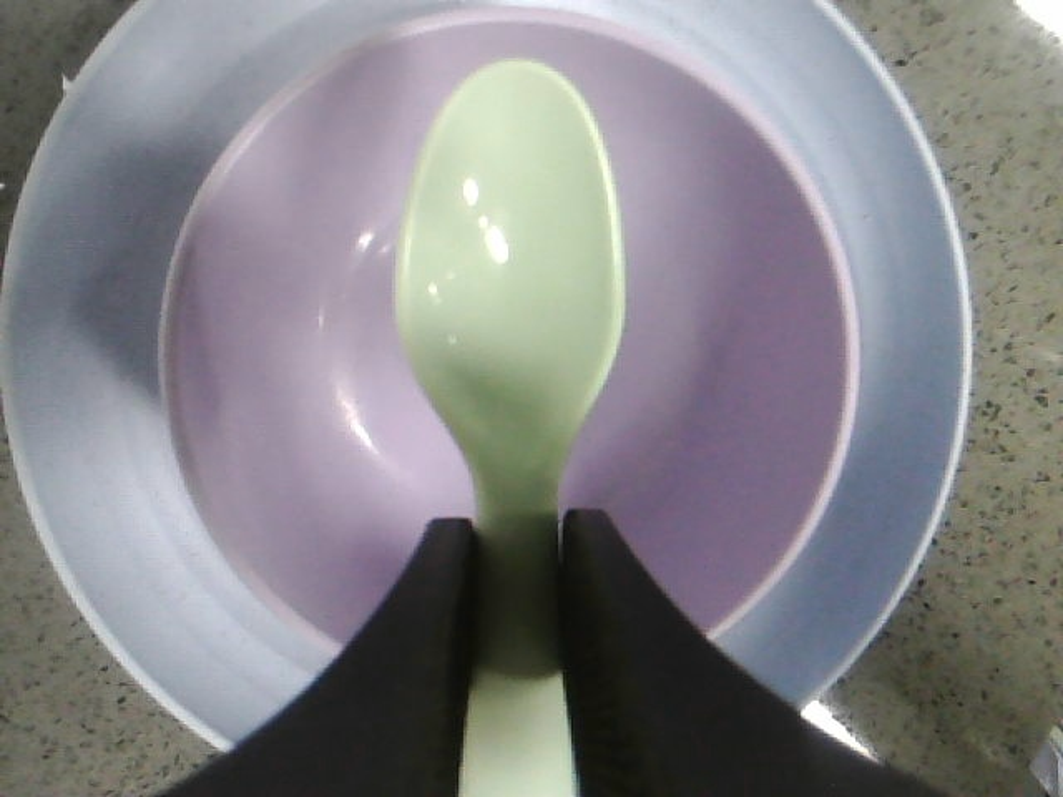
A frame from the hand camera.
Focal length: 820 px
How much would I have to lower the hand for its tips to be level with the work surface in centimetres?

9.9 centimeters

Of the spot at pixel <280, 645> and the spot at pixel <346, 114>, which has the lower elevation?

the spot at pixel <280, 645>

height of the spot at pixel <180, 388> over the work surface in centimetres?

4.6 centimeters

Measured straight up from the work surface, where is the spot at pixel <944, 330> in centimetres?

1.6 centimeters

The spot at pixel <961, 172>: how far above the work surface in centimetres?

0.0 centimeters

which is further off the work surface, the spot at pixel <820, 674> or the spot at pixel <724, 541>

the spot at pixel <724, 541>

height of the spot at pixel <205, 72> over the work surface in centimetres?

2.2 centimeters

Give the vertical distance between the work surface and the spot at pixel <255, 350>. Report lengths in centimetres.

3.8 centimeters

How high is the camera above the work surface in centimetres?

21.8 centimeters

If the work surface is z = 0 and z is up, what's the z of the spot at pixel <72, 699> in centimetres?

0.0 centimeters

